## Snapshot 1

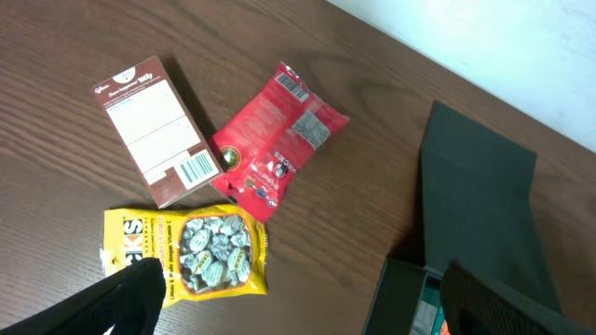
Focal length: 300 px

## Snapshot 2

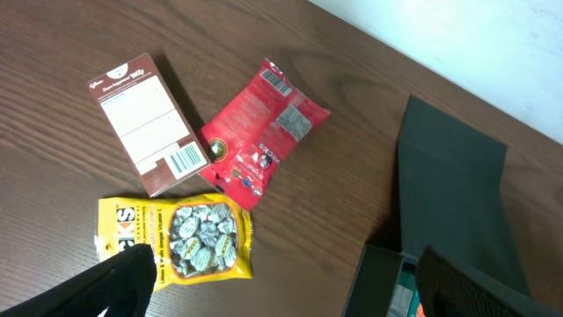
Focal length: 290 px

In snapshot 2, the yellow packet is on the left.
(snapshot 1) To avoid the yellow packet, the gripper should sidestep right.
